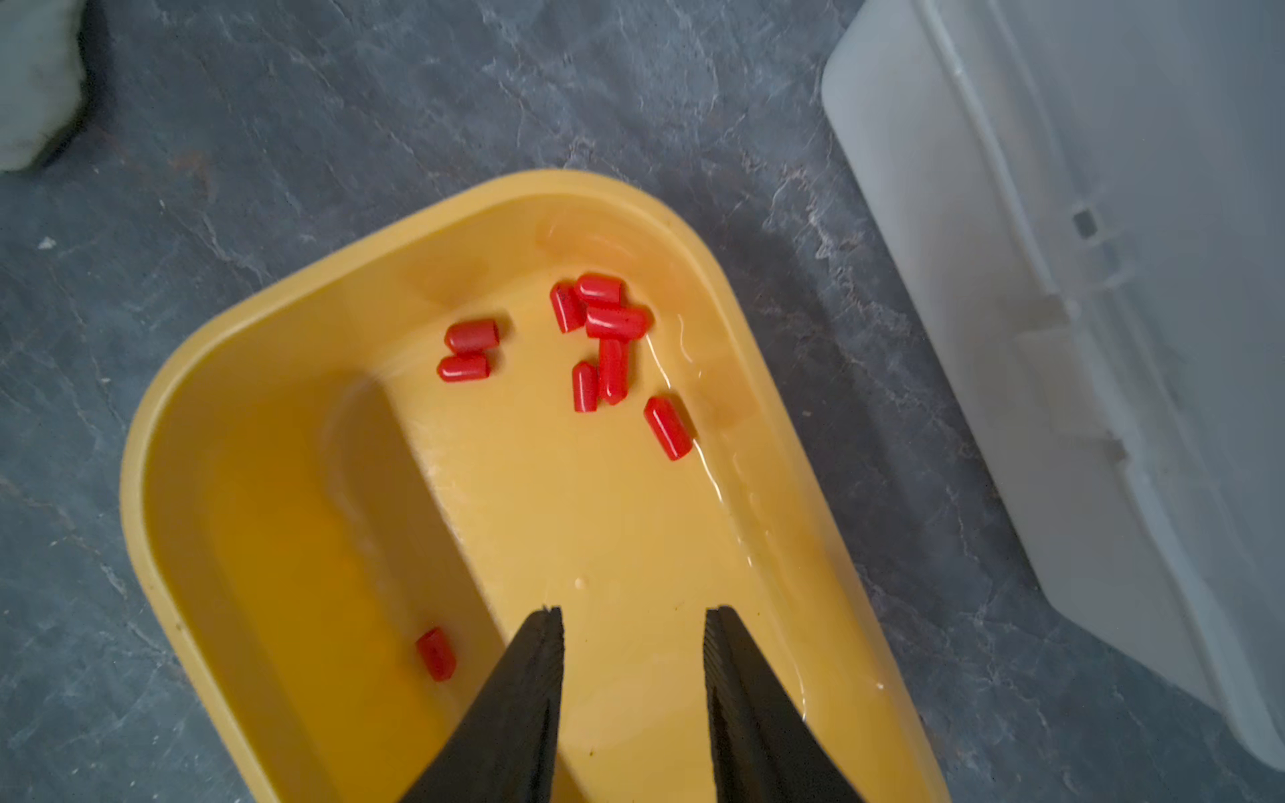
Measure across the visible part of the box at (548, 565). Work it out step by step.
True size ≈ 16.2 cm
Endpoints: (209, 713), (805, 454)
Size in pixels = √((805 - 209)² + (713 - 454)²) = 650 px
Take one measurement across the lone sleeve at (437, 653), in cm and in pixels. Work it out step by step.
True size ≈ 1.9 cm
Endpoints: (426, 631), (450, 678)
Size in pixels = √((450 - 426)² + (678 - 631)²) = 53 px
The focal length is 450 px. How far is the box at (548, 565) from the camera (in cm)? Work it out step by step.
Depth = focal length · true size / size in pixels = 450 · 16.2 / 650 = 11.2 cm
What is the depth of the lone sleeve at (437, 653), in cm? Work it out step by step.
Depth = focal length · true size / size in pixels = 450 · 1.9 / 53 = 16.1 cm
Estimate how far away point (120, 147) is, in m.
0.168
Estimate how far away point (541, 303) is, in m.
0.176
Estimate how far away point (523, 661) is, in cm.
7.8
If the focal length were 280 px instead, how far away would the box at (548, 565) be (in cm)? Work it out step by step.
Depth = focal length · true size / size in pixels = 280 · 16.2 / 650 = 7.0 cm
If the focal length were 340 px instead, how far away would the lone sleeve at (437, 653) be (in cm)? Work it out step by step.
Depth = focal length · true size / size in pixels = 340 · 1.9 / 53 = 12.2 cm
